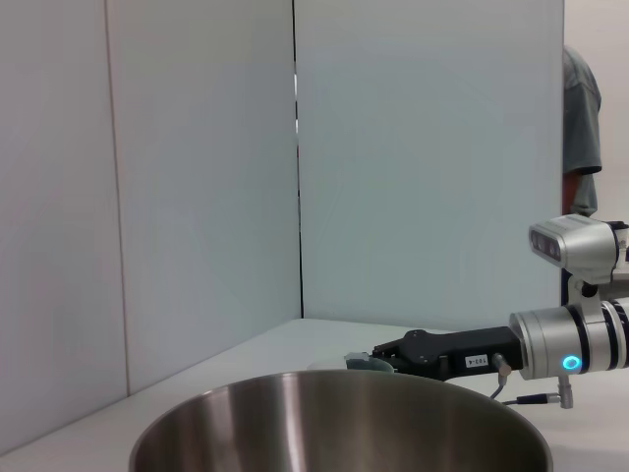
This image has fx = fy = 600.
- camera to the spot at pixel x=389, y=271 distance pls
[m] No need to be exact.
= 0.96
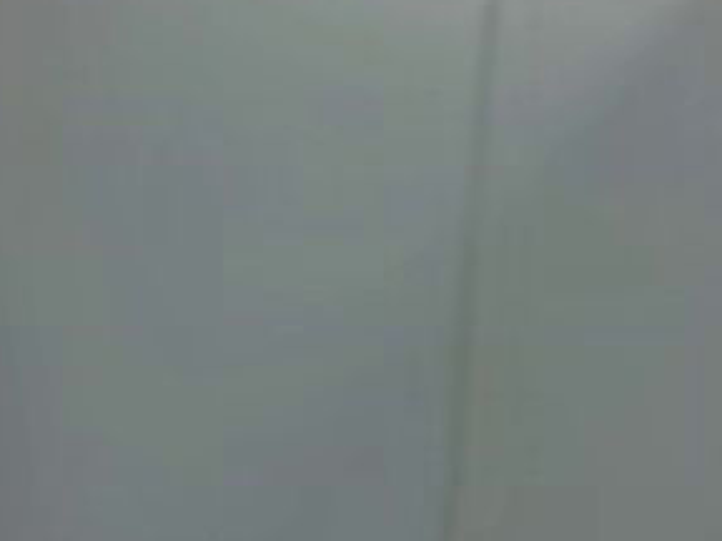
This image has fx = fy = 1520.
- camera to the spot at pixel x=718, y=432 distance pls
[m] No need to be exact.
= 0.88
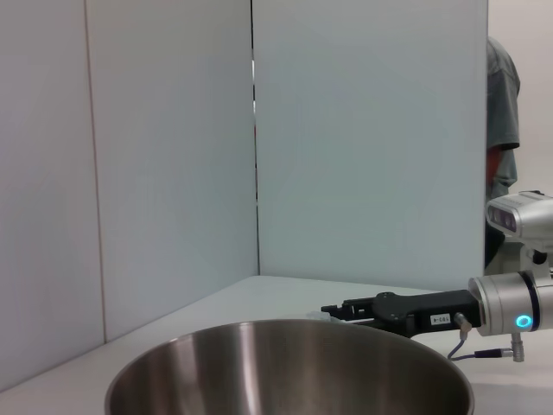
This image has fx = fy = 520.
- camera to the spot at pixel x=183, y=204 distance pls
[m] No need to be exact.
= 0.81
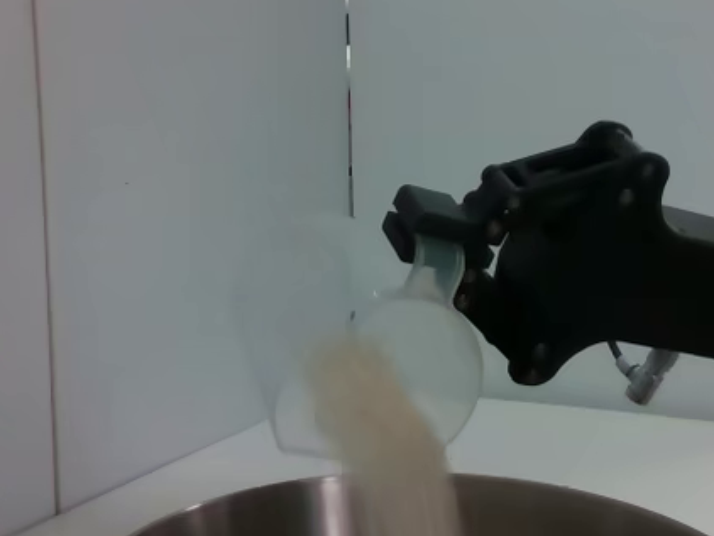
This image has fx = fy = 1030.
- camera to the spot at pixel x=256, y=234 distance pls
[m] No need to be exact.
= 0.87
